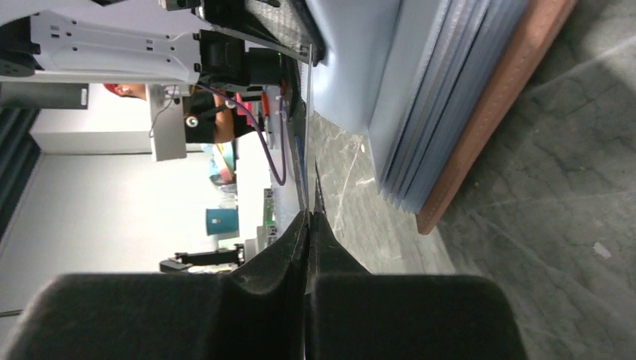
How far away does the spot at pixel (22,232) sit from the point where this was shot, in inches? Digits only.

113.1

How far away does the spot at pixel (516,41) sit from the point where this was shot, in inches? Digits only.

3.7

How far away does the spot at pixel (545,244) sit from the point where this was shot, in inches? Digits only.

3.9

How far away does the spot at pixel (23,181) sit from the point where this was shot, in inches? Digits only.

123.7

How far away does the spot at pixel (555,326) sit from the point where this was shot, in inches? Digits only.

3.8

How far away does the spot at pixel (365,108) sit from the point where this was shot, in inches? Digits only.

7.2

